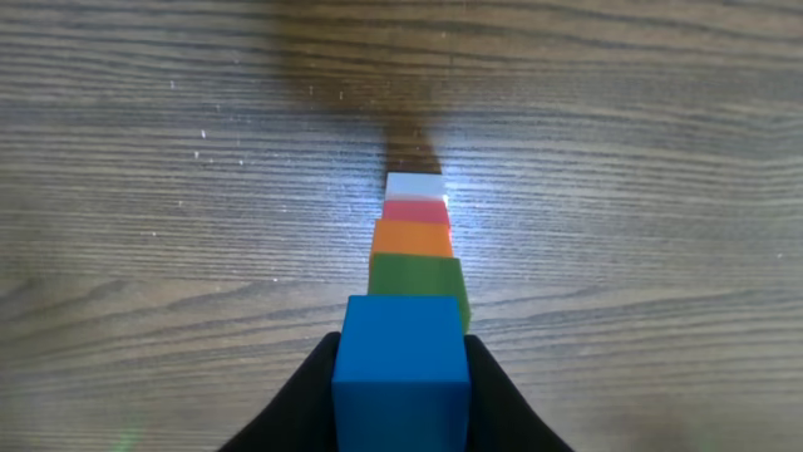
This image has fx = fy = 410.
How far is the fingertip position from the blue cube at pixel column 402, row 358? roughly 20 mm
